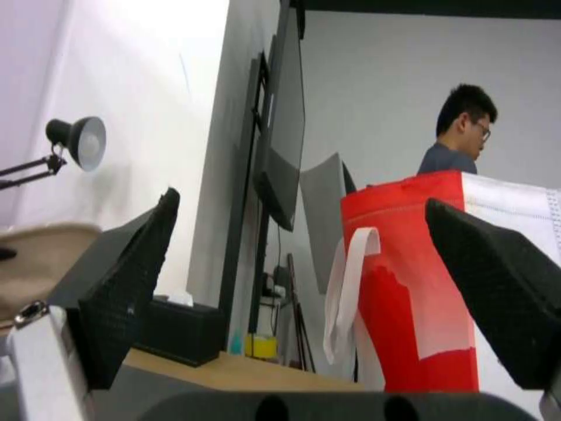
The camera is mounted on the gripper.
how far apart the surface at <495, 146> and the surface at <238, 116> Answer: 267.3cm
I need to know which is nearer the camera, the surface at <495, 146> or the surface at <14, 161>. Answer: the surface at <14, 161>
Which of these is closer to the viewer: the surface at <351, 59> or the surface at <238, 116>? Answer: the surface at <238, 116>
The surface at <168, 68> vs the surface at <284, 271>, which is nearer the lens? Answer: the surface at <168, 68>
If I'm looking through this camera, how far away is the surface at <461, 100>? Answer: 113.9cm
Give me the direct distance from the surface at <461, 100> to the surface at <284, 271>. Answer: 179.4cm
